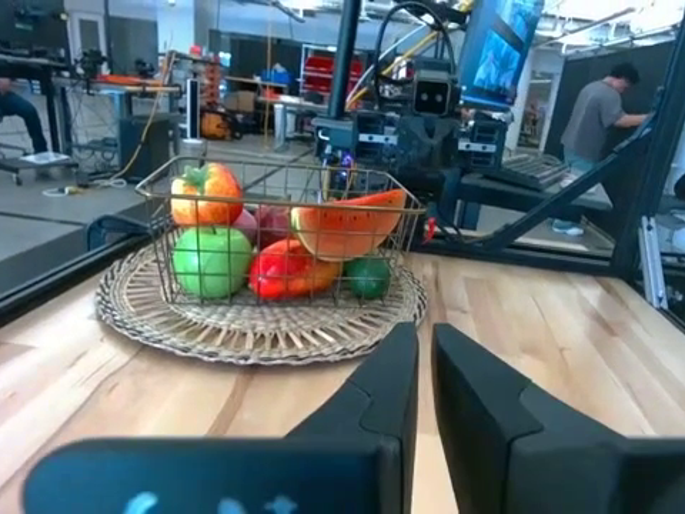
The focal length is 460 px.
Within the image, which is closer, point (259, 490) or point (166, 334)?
point (259, 490)

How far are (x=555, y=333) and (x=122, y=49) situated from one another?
13.384 ft

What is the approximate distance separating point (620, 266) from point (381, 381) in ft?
1.89

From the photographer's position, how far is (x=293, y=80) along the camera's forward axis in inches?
146.04

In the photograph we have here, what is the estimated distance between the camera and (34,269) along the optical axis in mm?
431

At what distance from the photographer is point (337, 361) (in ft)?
1.12

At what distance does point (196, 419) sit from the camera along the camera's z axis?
0.935ft

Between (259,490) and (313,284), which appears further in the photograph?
(313,284)

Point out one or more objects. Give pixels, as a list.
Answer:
- small wire-grid basket (280, 180)

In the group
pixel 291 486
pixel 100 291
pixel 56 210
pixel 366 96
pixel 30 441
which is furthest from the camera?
pixel 56 210

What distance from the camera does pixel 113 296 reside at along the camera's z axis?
15.80 inches

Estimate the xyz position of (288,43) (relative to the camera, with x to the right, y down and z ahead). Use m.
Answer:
(-0.406, -1.649, 3.628)

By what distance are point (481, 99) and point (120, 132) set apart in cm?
317.5

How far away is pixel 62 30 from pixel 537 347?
12.325 feet

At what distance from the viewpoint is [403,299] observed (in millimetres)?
429

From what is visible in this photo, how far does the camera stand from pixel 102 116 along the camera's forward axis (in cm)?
357.4

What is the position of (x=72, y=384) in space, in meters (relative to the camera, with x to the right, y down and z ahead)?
(-0.170, 0.081, 0.305)

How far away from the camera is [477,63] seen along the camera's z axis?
0.53 meters
